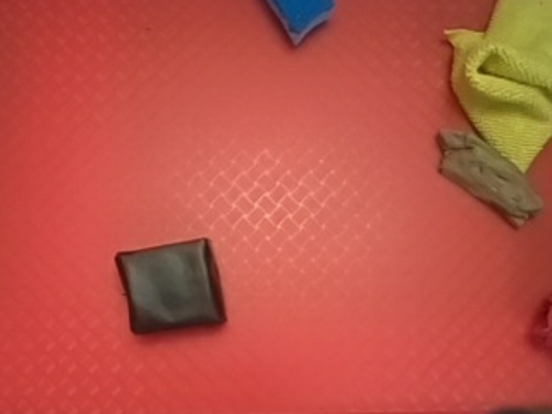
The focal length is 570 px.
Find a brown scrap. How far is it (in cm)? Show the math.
Position in the image: (489, 177)
Endpoints: (438, 139), (536, 212)
Size in pixels = √((536 - 438)² + (212 - 139)²) = 122 px
Real size ≈ 6.3 cm
Distance from the camera = focal length × real size / size in pixels = 570 × 6.3 / 122 = 29.4 cm
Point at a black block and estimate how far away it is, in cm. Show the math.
Position in the image: (172, 287)
Endpoints: (126, 295), (219, 280)
Size in pixels = √((219 - 126)² + (295 - 280)²) = 94 px
Real size ≈ 4.7 cm
Distance from the camera = focal length × real size / size in pixels = 570 × 4.7 / 94 = 28.5 cm
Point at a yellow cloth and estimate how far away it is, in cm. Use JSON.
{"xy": [530, 78], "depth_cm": 27.4}
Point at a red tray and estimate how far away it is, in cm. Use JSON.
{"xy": [49, 131], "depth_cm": 30.1}
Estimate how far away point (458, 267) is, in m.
0.298
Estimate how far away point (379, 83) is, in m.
0.306
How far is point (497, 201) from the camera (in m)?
0.294
